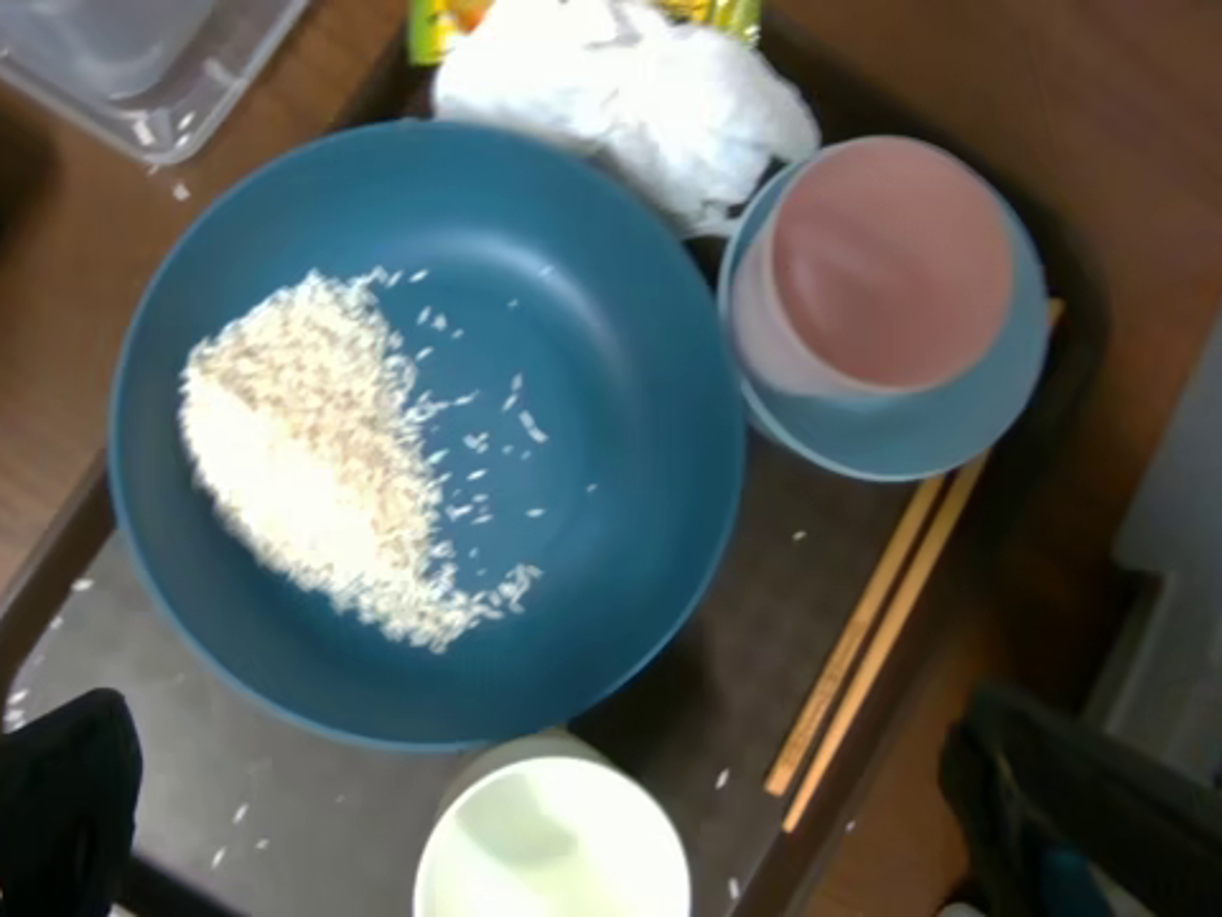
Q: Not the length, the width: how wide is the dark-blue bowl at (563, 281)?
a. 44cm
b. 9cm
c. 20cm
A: c
